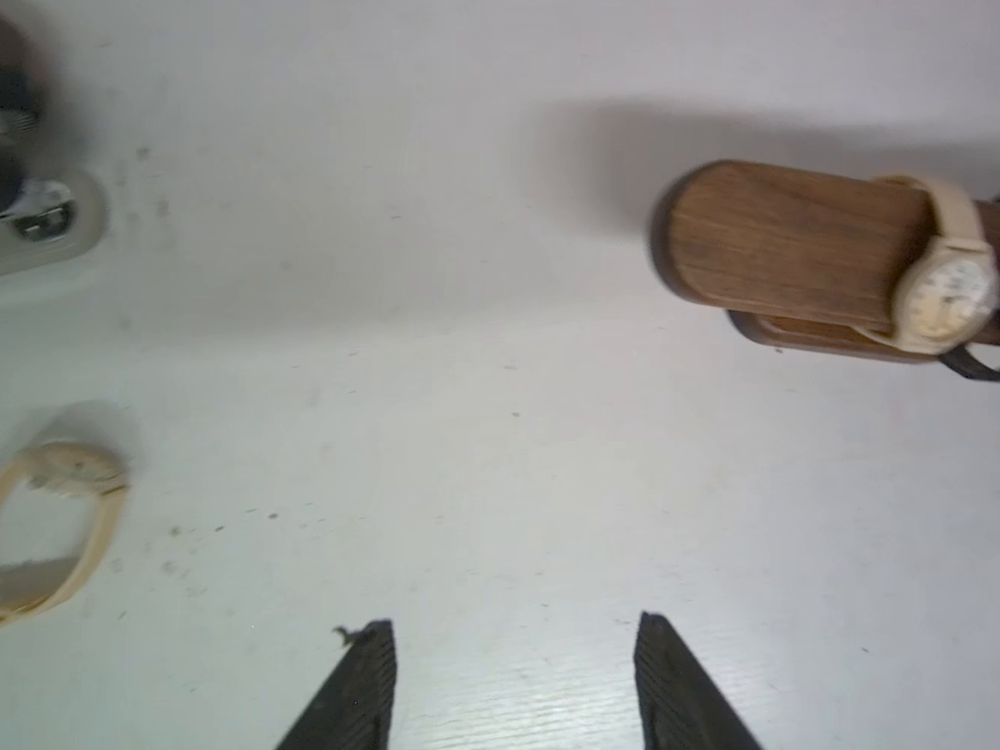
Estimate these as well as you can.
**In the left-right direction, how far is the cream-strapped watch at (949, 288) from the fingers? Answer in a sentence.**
The side-to-side move that centers the gripper on the cream-strapped watch at (949, 288) is 147 mm to the right.

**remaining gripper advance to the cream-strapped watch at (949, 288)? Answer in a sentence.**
For the fingertips to be even with the cream-strapped watch at (949, 288), the arm must advance 102 mm.

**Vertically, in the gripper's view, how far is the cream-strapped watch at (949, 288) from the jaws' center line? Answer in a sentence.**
Measured in the wrist cam image, the cream-strapped watch at (949, 288)'s vertical distance from the end effector's aim line is 29 mm up.

